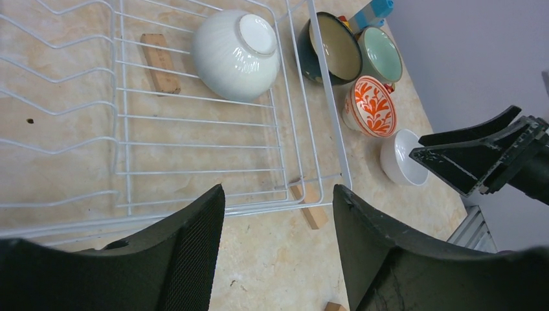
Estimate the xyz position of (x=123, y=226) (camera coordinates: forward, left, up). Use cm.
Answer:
(28.1, 15.7, -7.2)

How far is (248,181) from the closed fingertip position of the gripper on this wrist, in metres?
0.23

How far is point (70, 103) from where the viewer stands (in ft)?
0.92

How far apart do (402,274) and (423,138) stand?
398 mm

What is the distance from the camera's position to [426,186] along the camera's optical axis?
2.065 feet

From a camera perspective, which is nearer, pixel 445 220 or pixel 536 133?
pixel 536 133

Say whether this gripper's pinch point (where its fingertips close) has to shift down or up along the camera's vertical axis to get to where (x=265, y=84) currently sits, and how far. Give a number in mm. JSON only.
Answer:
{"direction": "up", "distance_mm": 109}

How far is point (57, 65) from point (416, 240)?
1.162ft

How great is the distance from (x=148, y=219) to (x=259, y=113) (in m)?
0.21

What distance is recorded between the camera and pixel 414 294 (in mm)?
61

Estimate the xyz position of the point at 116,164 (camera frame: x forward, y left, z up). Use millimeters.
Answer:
(289, 170, -9)

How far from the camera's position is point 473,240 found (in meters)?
0.68

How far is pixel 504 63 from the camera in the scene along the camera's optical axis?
0.62 meters

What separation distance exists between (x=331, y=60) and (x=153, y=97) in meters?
0.32

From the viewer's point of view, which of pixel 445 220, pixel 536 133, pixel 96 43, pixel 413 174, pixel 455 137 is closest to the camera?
pixel 536 133

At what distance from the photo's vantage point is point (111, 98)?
0.30 metres

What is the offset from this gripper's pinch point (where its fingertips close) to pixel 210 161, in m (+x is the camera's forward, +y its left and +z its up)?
(0.202, 0.086, 0.012)

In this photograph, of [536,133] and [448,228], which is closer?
[536,133]

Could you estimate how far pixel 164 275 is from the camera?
0.233 ft

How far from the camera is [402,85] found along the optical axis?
0.69 metres

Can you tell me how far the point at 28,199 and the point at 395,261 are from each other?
30.5 centimetres

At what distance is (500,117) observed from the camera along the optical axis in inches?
14.15

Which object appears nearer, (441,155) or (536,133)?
(536,133)

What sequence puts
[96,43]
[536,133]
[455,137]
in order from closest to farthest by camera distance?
[536,133] → [96,43] → [455,137]

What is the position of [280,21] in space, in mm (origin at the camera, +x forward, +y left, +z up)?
(453, -1, 218)

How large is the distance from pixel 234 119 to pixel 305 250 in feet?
0.69

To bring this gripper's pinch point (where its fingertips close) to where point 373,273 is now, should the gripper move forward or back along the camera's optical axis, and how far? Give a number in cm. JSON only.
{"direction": "back", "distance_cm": 6.4}
